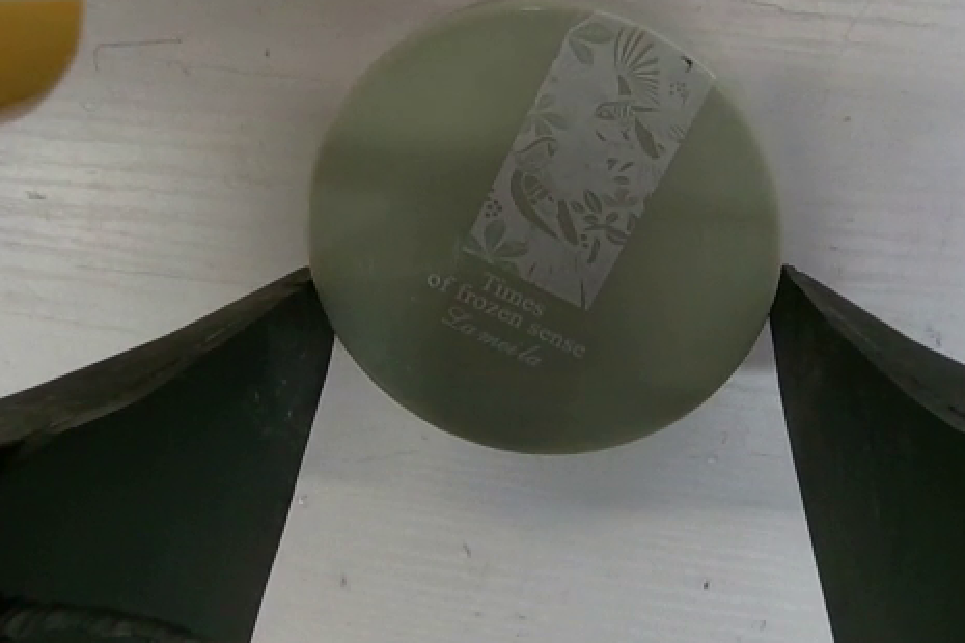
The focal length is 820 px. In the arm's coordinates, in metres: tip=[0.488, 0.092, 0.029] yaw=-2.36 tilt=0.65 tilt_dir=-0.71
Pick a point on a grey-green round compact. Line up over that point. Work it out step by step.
Grey-green round compact: at (546, 169)
Spot straight below the gripper: (551, 291)
Offset right in the image ~ 0.002 m
Offset up in the image ~ 0.028 m
Image right, in the arm's axes = (cos(yaw), sin(yaw)) = (cos(-2.36), sin(-2.36)) = (-0.710, -0.704)
Image up, in the arm's axes = (-sin(yaw), cos(yaw)) = (0.704, -0.710)
Move = offset right * image right + offset up * image up = 0.002 * (-0.710, -0.704) + 0.028 * (0.704, -0.710) = (0.018, -0.021) m
New position = tip + move = (0.488, 0.092) + (0.018, -0.021) = (0.506, 0.071) m
Length of the move = sqrt(0.018**2 + (-0.021)**2) = 0.028 m
Already lined up (within 0.02 m)? 0.028 >= 0.02, so no
